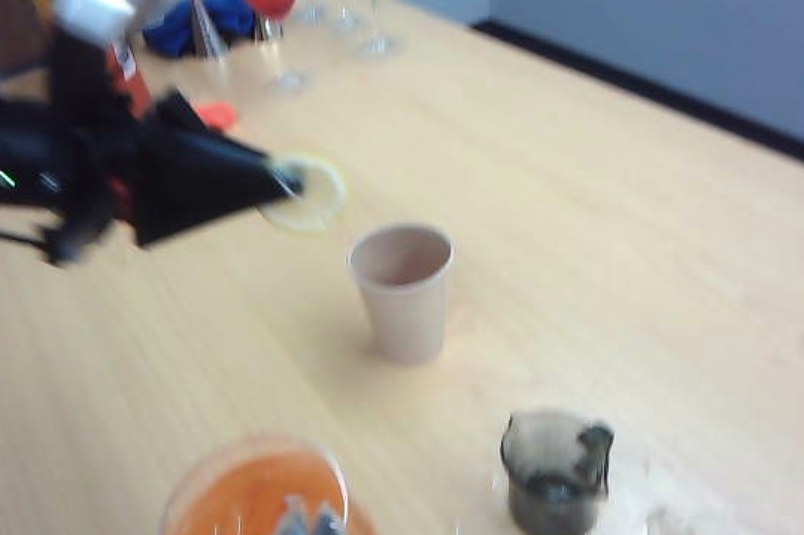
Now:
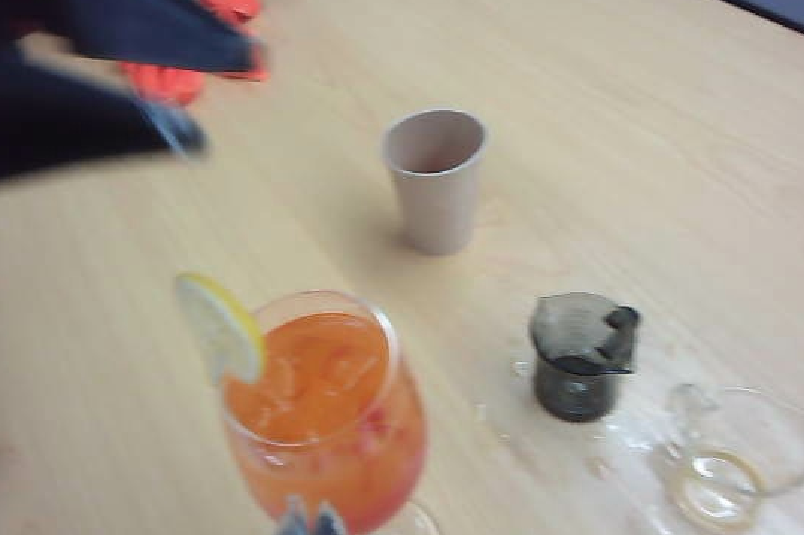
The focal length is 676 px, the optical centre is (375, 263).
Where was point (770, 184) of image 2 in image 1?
[735, 291]
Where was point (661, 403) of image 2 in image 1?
[639, 524]
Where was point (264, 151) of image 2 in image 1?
[238, 259]
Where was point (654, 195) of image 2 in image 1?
[622, 303]
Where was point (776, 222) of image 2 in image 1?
[743, 331]
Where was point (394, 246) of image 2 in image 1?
[366, 355]
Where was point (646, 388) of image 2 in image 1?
[623, 507]
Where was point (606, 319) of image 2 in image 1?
[579, 437]
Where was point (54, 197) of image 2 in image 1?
[22, 307]
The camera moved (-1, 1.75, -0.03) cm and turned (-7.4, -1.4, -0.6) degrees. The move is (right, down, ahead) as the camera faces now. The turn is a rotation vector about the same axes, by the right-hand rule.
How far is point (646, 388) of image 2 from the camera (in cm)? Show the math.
Same point in image 1: (623, 507)
Lens distortion: small
Corrected for the turn = (623, 507) rotated by (7.4, 1.4, 0.6) degrees = (630, 416)
Shift in y = 416 - 388 = 28 px
Pixels from centre = 416 - 263 = 153 px
Depth = (focal length · move down - pixels from centre · move ahead) / shift = (676 · 1.75 - 153 · (-0.03)) / 28 = (1183 - (-4.59)) / 28 = 1187.59 / 28 = 42.4 cm
